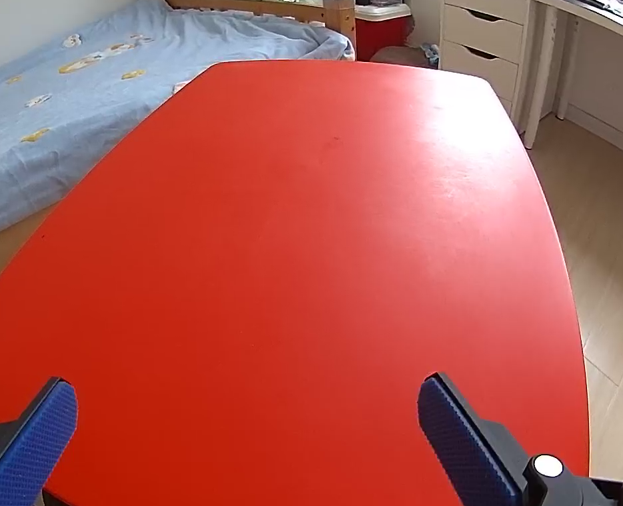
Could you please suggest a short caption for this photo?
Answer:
Gripper over an empty red tabletop
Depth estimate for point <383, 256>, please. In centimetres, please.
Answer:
33.6 cm.
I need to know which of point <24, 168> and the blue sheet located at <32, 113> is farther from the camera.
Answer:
The blue sheet located at <32, 113>.
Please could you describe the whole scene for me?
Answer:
A smooth red tabletop with nothing on it fills most of the view, with light shining on its right side and the gripper's two blue-padded fingers at the bottom. Behind it on the left is a wooden-framed bed with patterned light blue bedding. White drawers and part of a white desk stand at the back right, above a pale floor.
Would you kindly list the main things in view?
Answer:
A red tabletop, two blue-padded gripper fingers, a bed with light blue bedding, a white drawer unit, part of a white desk and a pale floor are in view.
